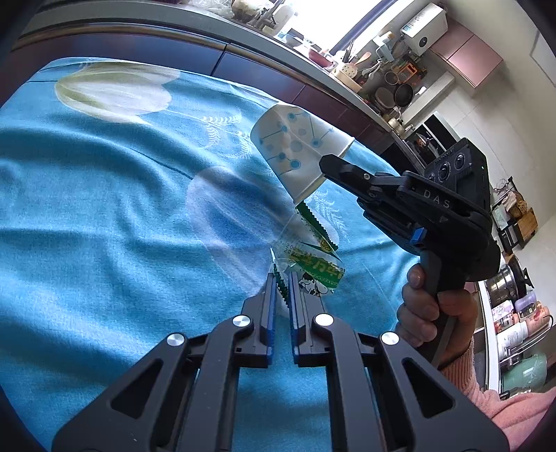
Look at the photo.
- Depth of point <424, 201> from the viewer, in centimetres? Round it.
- 12 centimetres.
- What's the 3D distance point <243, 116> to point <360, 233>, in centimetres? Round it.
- 21 centimetres.
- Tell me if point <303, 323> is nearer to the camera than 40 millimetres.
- No.
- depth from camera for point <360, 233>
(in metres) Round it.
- 0.26 metres.
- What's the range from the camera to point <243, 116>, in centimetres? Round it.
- 25 centimetres.
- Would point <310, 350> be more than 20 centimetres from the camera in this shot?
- No.
